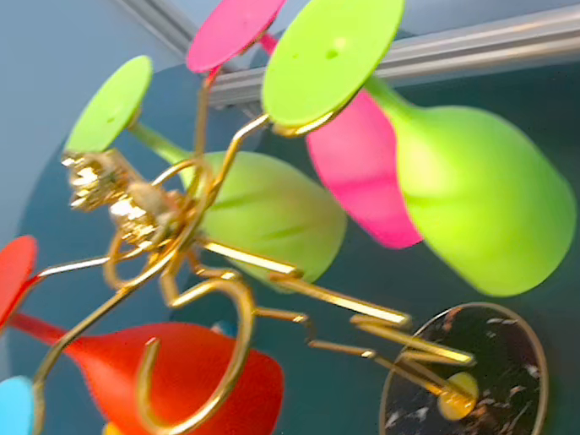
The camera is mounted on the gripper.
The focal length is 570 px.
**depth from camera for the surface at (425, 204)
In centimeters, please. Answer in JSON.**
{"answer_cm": 27.7}

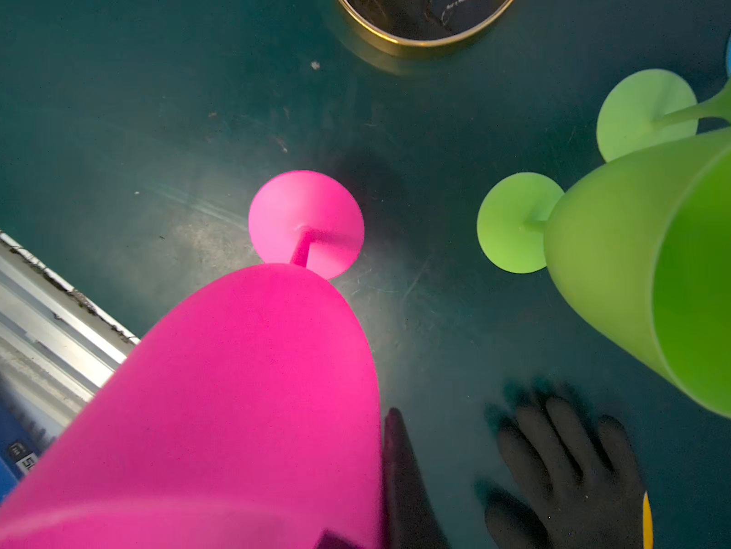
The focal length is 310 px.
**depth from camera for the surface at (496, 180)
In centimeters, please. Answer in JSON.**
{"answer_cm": 23.8}

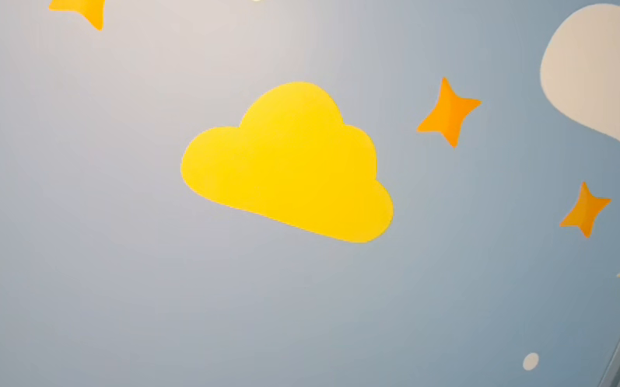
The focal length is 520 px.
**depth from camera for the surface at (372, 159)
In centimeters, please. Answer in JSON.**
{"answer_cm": 61.2}

